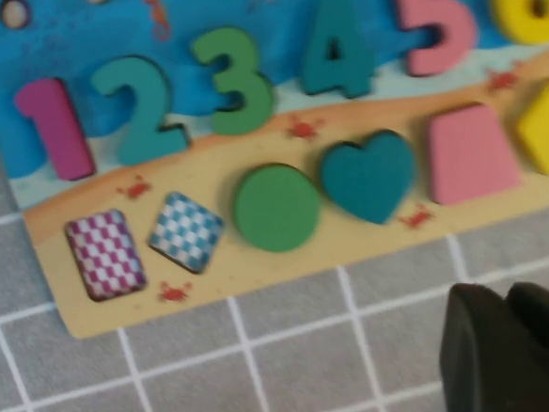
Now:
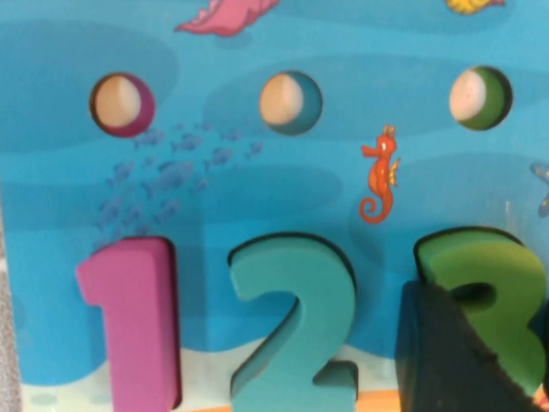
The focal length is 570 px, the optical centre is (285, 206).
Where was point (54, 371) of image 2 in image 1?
[24, 168]
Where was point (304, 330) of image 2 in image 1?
[141, 104]
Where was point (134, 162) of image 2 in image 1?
[29, 41]
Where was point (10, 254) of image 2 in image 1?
out of view
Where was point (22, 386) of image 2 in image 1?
[9, 180]
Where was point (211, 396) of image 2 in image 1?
[111, 162]
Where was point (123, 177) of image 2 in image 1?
[26, 50]
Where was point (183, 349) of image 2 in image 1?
[88, 138]
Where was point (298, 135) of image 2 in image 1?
[108, 3]
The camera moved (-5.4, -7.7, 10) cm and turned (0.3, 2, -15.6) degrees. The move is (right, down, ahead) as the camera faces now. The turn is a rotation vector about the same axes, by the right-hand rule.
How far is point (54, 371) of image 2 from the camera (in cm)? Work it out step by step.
Same point in image 1: (24, 168)
Lens distortion: small
With the camera's turn undone = (24, 168) rotated by (-0.3, -2, 15.6) degrees = (20, 98)
Disparity in y = 98 − 371 = -273 px
Pixels from centre = 98 − 206 = -108 px
Depth = (focal length × move down − pixels from centre × move ahead) / disparity = (570 × (-7.7) − (-108) × 10) / (-273) = (-4389 − (-1080)) / (-273) = -3309 / (-273) = 12.1 cm
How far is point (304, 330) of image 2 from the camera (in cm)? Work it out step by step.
Same point in image 1: (141, 104)
Lens distortion: small
With the camera's turn undone = (141, 104) rotated by (-0.3, -2, 15.6) degrees = (153, 68)
Disparity in y = 68 − 330 = -262 px
Pixels from centre = 68 − 206 = -138 px
Depth = (focal length × move down − pixels from centre × move ahead) / disparity = (570 × (-7.7) − (-138) × 10) / (-262) = (-4389 − (-1380)) / (-262) = -3009 / (-262) = 11.5 cm
